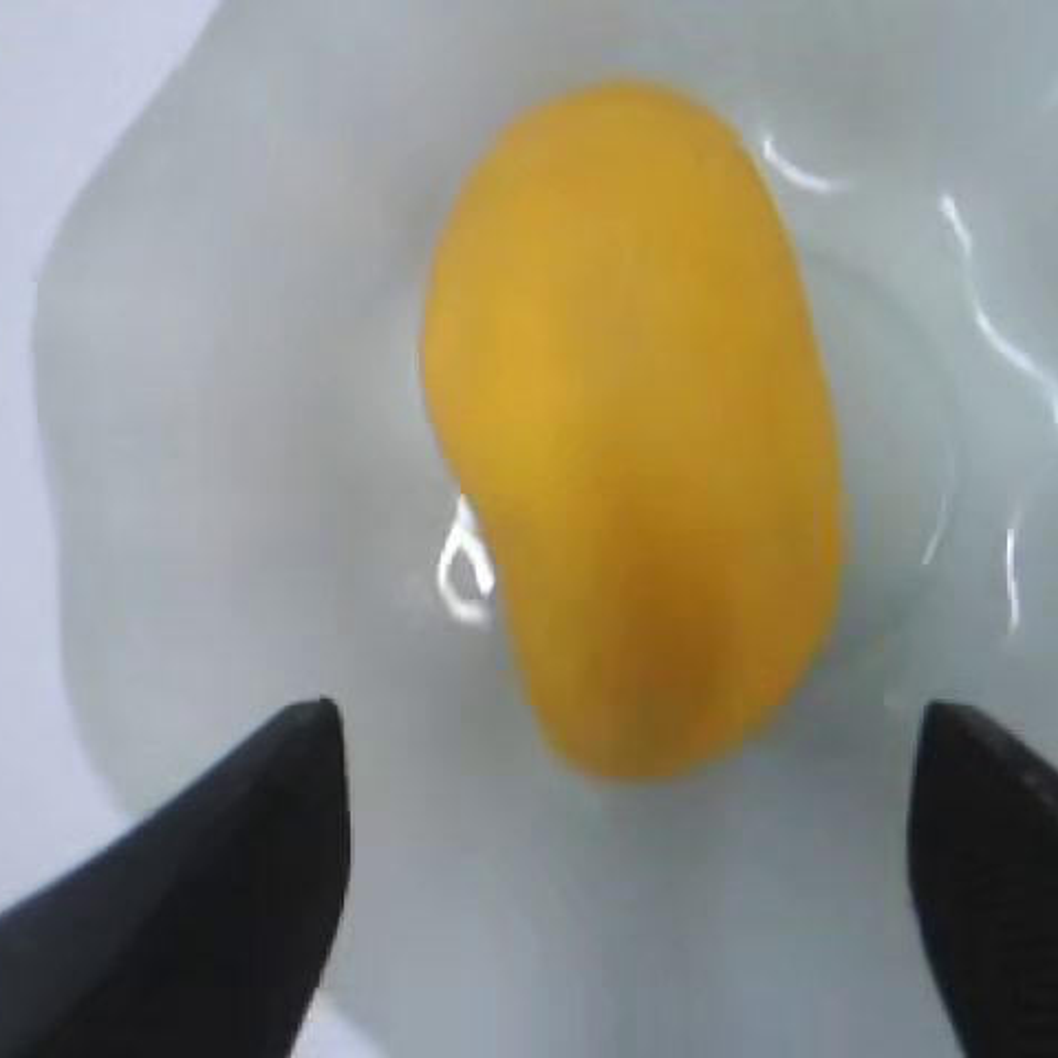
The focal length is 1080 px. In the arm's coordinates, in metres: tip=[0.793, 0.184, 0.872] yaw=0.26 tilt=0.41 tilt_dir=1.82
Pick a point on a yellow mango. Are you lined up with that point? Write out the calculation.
Yellow mango: at (624, 384)
Where the gripper would land: (616, 723)
Gap right in the image ~ 0.000 m
Gap up in the image ~ 0.047 m
Image right, in the arm's axes = (cos(yaw), sin(yaw)) = (cos(0.26), sin(0.26)) = (0.966, 0.257)
Image up, in the arm's axes = (-sin(yaw), cos(yaw)) = (-0.257, 0.966)
Move = gap right * image right + gap up * image up = 0.000 * (0.966, 0.257) + 0.047 * (-0.257, 0.966) = (-0.012, 0.045) m
Goal = tip + move = (0.793, 0.184) + (-0.012, 0.045) = (0.781, 0.229) m
Length of the move = sqrt((-0.012)**2 + 0.045**2) = 0.047 m
Lined up (within 0.02 m)? 0.047 >= 0.02, so no
